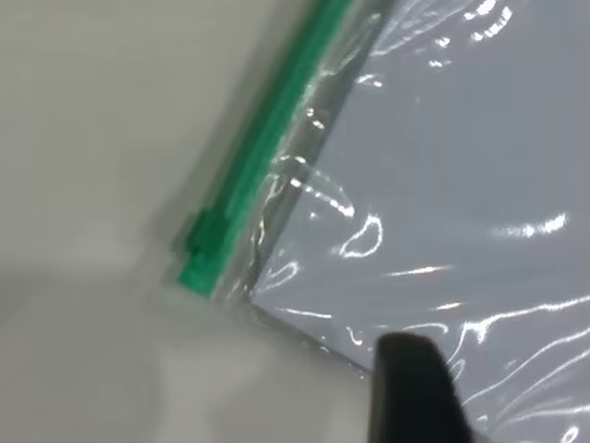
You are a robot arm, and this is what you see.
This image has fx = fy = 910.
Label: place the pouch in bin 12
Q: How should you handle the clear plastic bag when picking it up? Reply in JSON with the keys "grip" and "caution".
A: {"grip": "pinch gently along an edge", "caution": "the thin plastic may slip or tear if pulled hard"}
Q: how far pixel (584, 136) from pixel (18, 30)
Use centimetres.
A: 16.1 centimeters
Q: What's the 3D distance the slider at pixel (201, 255) to pixel (15, 36) in centimetres?
A: 7.2 centimeters
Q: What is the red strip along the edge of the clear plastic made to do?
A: The strip is actually green, and it looks like a zip closure for opening and shutting the plastic bag.
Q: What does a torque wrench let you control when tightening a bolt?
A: It lets you control how much turning force is applied to the bolt.
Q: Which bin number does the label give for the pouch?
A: Bin 12
Q: How far is the slider at pixel (201, 255) from where the picture was taken in centimetres?
A: 23.0 centimeters
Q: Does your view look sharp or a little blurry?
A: It looks a little blurry, with bright glare spots on the shiny plastic.
Q: Of pixel (584, 136) and pixel (15, 36), which sits deeper in the scene?
A: pixel (584, 136)
